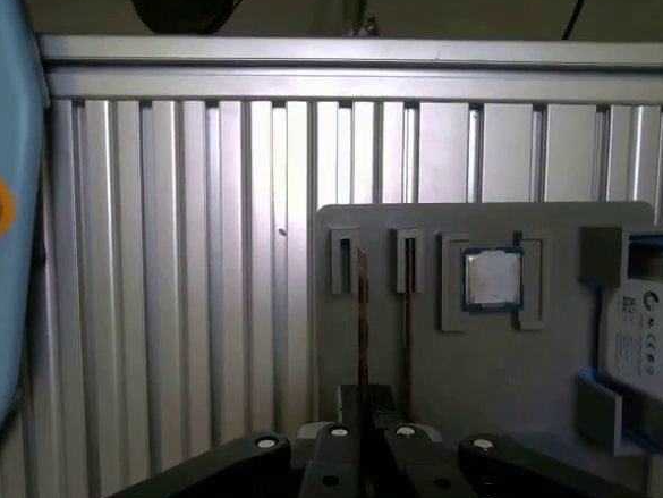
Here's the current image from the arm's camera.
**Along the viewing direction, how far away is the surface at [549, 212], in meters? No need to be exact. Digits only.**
0.27

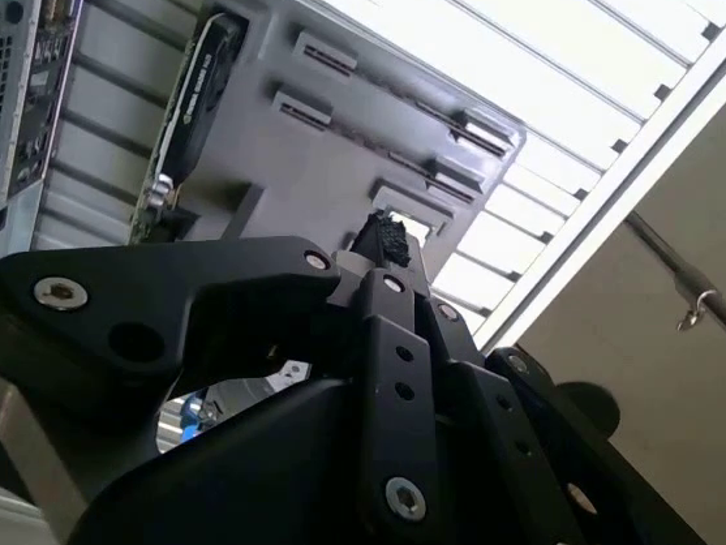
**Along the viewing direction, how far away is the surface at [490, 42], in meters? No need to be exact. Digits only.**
0.31

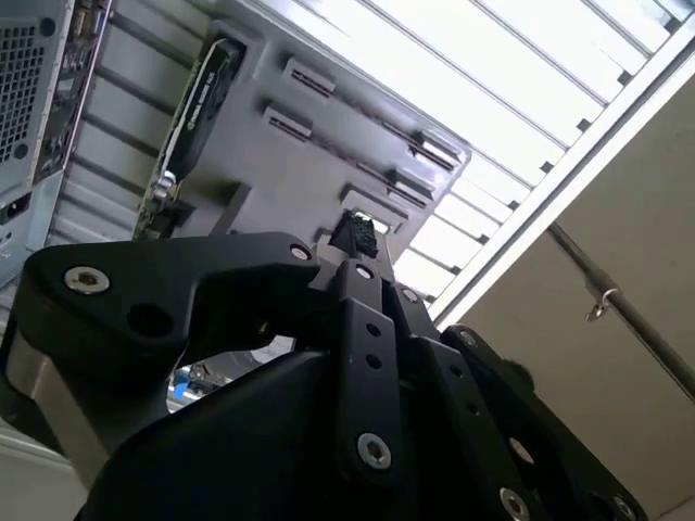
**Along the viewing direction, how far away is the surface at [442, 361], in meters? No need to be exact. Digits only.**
0.09

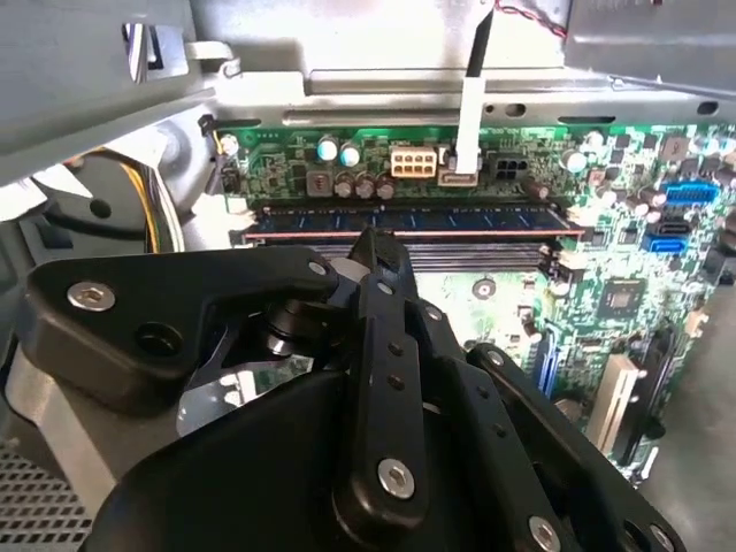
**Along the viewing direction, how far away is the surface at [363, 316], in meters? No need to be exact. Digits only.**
0.10

